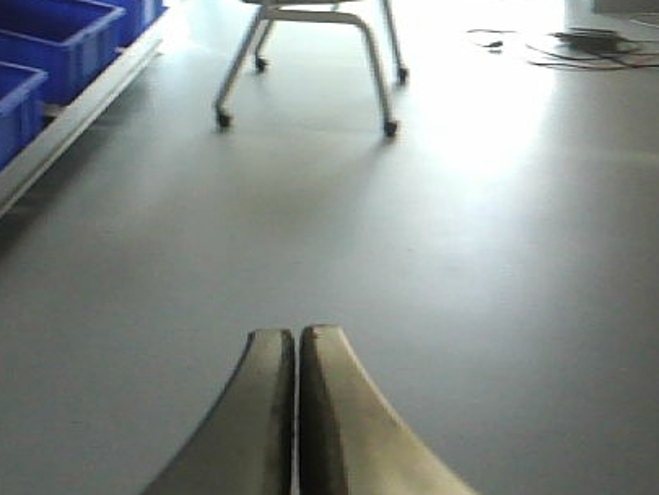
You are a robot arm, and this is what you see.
Q1. Using depth, how far is the surface at x=152, y=295 from the surface at x=129, y=197? Measure in m.
A1. 0.45 m.

Q2. Depth reading at the surface at x=152, y=295? Measure in m.
A2. 1.75 m.

Q3. In this image, which is closer: the surface at x=129, y=197 or the surface at x=394, y=48?
A3. The surface at x=129, y=197.

Q4. Along the viewing direction, how far away is the surface at x=401, y=152? Measure in m.
A4. 2.29 m.

